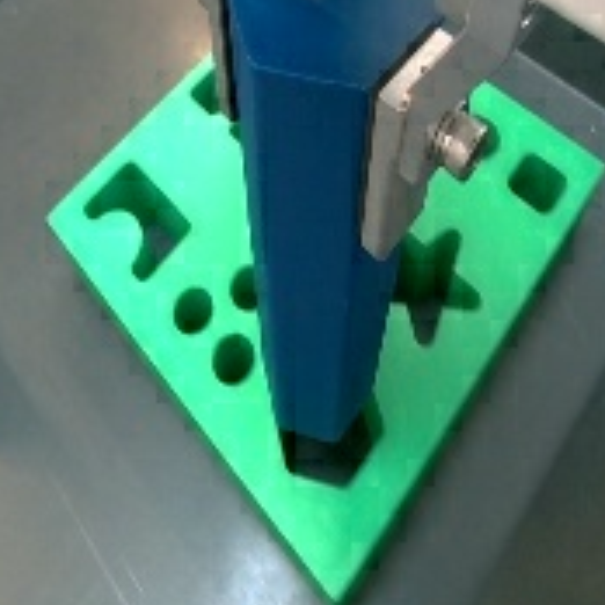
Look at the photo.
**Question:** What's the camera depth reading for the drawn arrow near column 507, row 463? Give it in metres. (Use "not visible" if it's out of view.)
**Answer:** not visible

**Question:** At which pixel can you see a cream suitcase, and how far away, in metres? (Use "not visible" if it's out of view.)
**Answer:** not visible

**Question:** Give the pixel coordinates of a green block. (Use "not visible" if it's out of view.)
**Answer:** column 377, row 502

